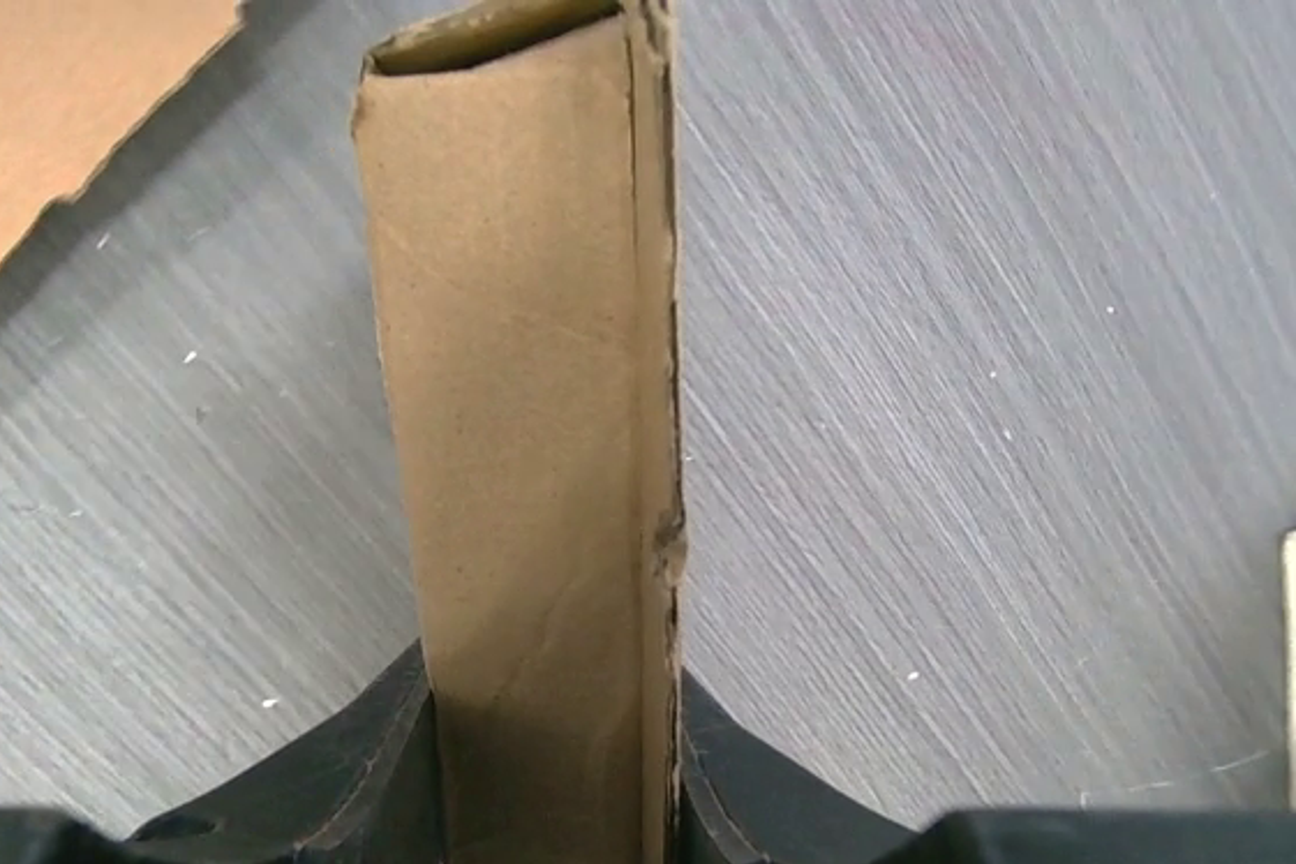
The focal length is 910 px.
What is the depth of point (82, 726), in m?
0.236
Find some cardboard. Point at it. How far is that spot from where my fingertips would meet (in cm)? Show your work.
Where the fingertips would meet: at (543, 662), depth ≈ 14.9 cm
Cardboard: at (514, 128), depth ≈ 8.8 cm
Ahead = object depth - fingertip depth = 8.8 - 14.9 = -6.1 cm
Right of the fingertips ≈ -0.2 cm
Down from the fingertips ≈ -6.0 cm
Distance = √(ahead² + right² + down²) = √((-6.1)² + (-0.2)² + (-6.0)²) = 8.6 cm
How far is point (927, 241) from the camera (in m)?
0.300
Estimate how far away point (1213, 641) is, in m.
0.352
